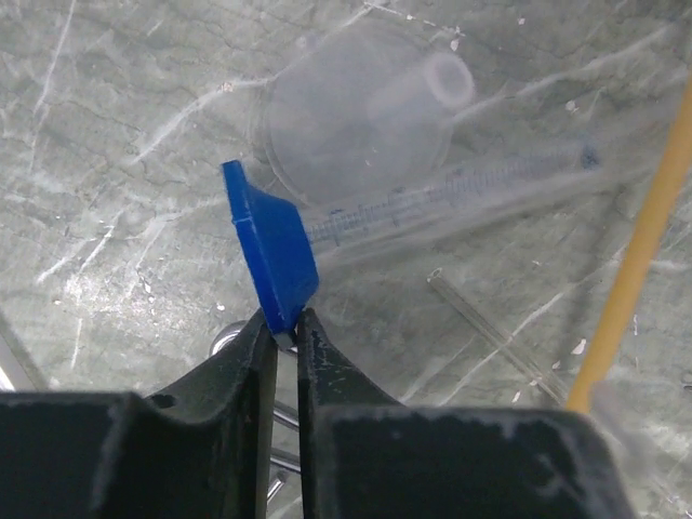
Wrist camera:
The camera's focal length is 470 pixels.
> Figure out whether the spot at <677, 269> or the spot at <52, 293> is nearer the camera.
a. the spot at <52, 293>
b. the spot at <677, 269>
a. the spot at <52, 293>
> Can you tell how far the spot at <633, 104> is from the camera?
a. 33 cm
b. 17 cm
b. 17 cm
> Answer this for the image: the spot at <427, 322> closer to the camera than the spot at <255, 53>?
a. No
b. Yes
a. No
> Depth of the spot at <611, 119> from the viewer?
a. 8 cm
b. 17 cm
c. 4 cm
d. 34 cm
b. 17 cm
> Find the distance between the spot at <172, 177> and the camera.
a. 34 cm
b. 15 cm
b. 15 cm
